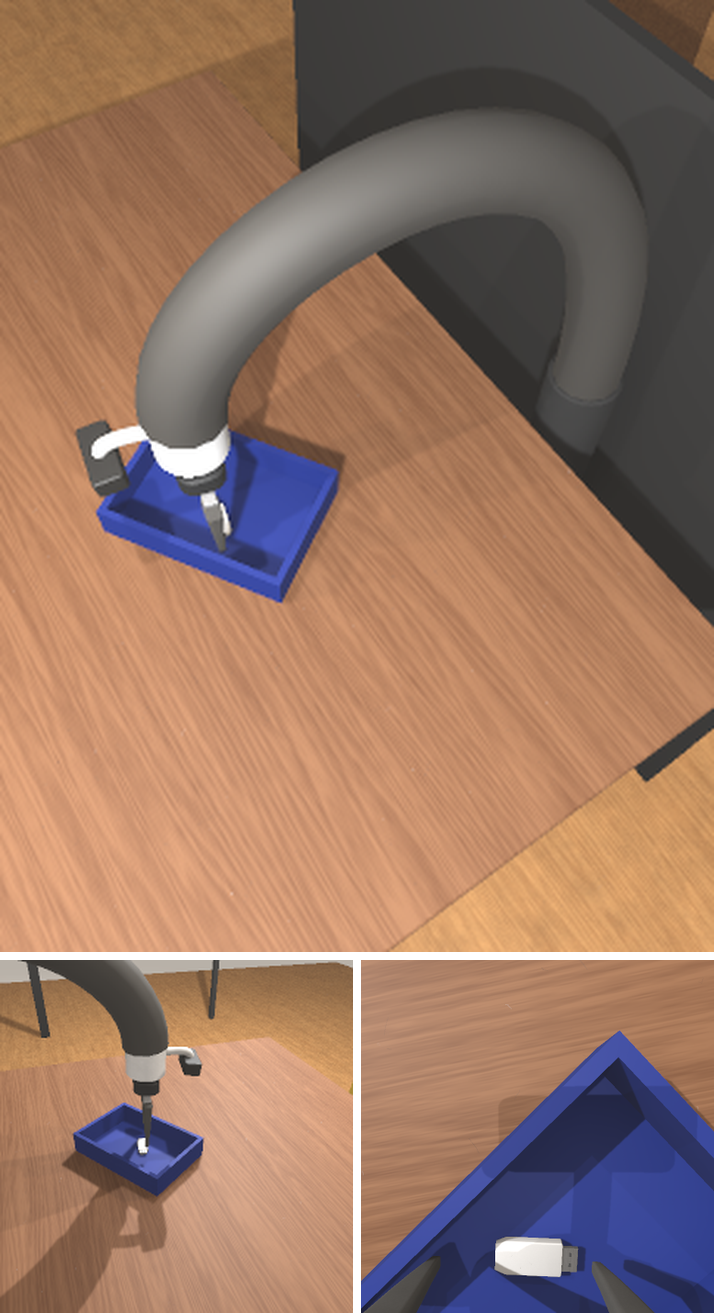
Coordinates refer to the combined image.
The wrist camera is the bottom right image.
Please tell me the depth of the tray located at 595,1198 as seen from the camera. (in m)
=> ~0.176 metres
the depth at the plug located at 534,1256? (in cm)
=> ~17.1 centimetres
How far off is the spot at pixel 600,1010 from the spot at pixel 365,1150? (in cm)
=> ~15.4 centimetres
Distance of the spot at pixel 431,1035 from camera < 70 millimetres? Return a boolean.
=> False
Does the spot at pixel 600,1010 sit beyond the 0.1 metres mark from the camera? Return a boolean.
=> True
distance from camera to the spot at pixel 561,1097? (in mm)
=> ~130 millimetres
